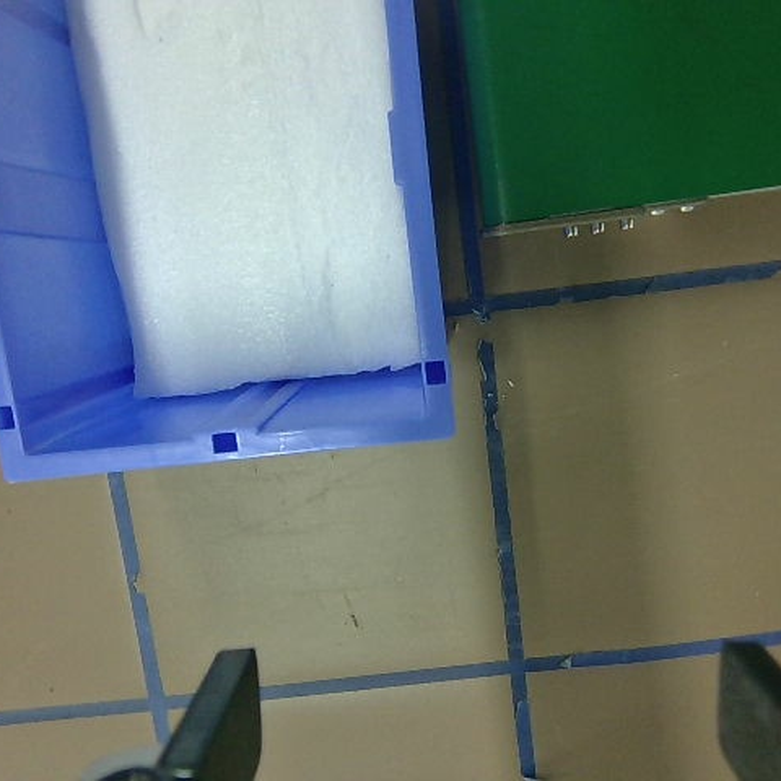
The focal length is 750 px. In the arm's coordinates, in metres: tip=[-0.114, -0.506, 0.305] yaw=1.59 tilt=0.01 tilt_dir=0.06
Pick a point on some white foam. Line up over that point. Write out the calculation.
White foam: at (236, 113)
Going straight down, the gripper lands at: (447, 424)
Error right in the picture: about -0.108 m
Error up in the picture: about 0.176 m
Picture right, in the arm's axes = (cos(yaw), sin(yaw)) = (cos(1.59), sin(1.59)) = (-0.019, 1.000)
Picture up, in the arm's axes = (-sin(yaw), cos(yaw)) = (-1.000, -0.019)
Move = error right * picture right + error up * picture up = -0.108 * (-0.019, 1.000) + 0.176 * (-1.000, -0.019) = (-0.174, -0.111) m
New position = tip + move = (-0.114, -0.506) + (-0.174, -0.111) = (-0.288, -0.617) m
Distance to move = sqrt((-0.174)^2 + (-0.111)^2) = 0.206 m
Lined up to begin with (within 0.02 m)? 0.206 >= 0.02, so no
